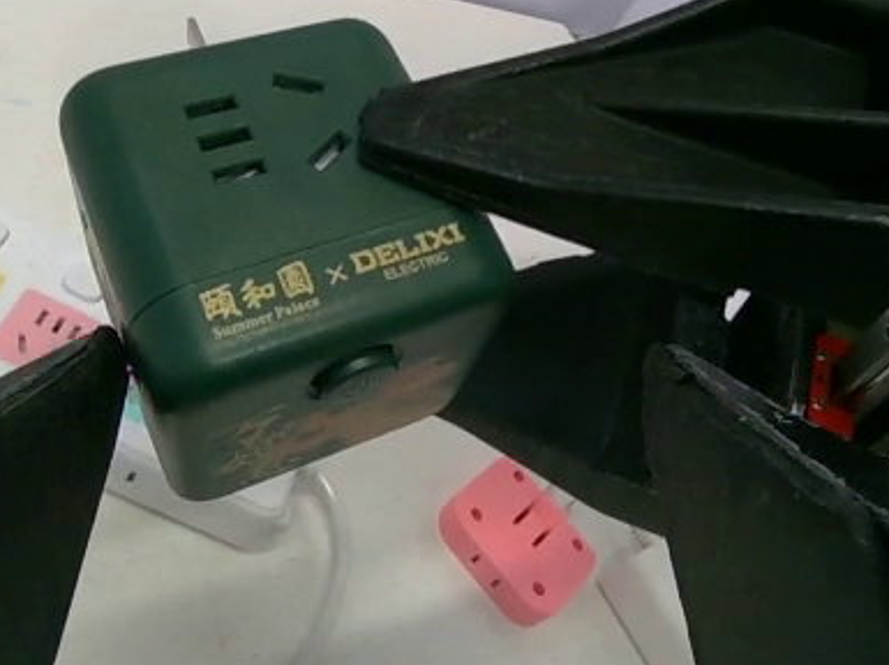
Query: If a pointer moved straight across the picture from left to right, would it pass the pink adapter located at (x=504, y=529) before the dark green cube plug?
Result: No
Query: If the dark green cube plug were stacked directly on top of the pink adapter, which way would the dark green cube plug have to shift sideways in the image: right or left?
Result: Right
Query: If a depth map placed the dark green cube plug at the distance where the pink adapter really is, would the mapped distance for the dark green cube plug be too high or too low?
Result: Too high
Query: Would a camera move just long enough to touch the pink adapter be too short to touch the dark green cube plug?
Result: No
